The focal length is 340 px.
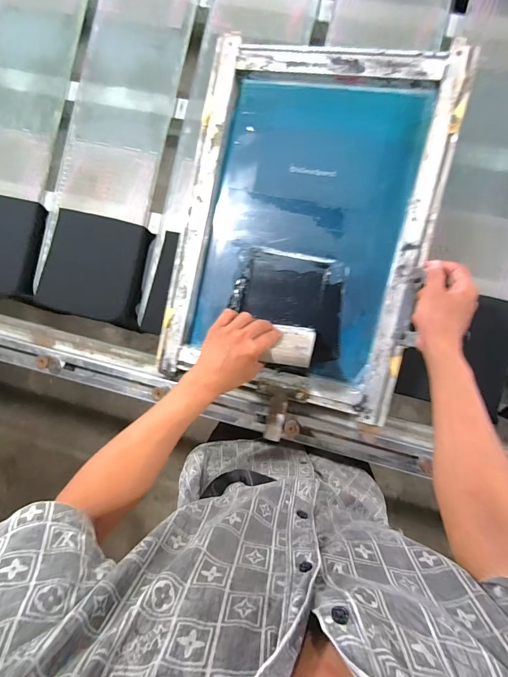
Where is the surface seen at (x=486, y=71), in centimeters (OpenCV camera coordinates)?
(39.0, -44.8, 56.4)

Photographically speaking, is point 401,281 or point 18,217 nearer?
point 401,281

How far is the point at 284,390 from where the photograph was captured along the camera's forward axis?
0.550 meters

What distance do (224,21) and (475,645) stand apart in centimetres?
89.5

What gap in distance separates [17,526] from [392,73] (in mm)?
713

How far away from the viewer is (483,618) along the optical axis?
0.252 metres

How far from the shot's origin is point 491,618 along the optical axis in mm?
250

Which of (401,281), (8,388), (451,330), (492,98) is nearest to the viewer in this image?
(451,330)

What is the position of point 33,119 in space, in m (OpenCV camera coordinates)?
(-0.436, -0.433, 0.666)

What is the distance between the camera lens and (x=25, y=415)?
1.374 metres

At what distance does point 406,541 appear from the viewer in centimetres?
33.8

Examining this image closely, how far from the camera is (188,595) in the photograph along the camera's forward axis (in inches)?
9.58

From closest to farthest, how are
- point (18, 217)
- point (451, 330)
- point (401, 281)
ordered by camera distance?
point (451, 330)
point (401, 281)
point (18, 217)

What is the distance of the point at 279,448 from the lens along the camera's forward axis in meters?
0.643

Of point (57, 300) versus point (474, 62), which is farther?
point (57, 300)

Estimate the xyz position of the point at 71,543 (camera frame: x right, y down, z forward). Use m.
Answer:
(-0.151, 0.170, 0.278)

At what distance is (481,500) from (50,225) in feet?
2.673

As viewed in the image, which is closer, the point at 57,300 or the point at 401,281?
the point at 401,281

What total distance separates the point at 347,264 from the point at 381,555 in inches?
15.86

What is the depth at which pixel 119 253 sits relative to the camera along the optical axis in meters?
0.646

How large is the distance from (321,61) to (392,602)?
674 mm

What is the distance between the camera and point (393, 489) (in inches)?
49.41

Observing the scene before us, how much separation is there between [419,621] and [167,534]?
21.4cm
